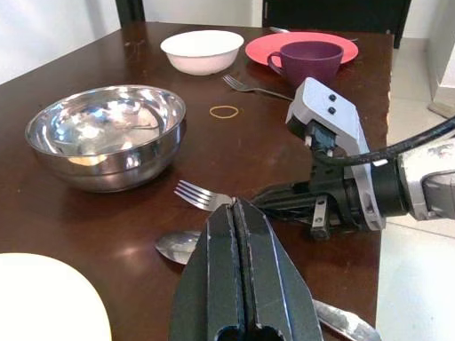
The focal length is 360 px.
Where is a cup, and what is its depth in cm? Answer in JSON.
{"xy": [296, 63], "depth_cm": 51.9}
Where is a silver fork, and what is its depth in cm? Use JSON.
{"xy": [207, 201], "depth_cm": 35.1}
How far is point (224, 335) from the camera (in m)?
0.065
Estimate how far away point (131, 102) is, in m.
0.422
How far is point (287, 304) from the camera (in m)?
0.069
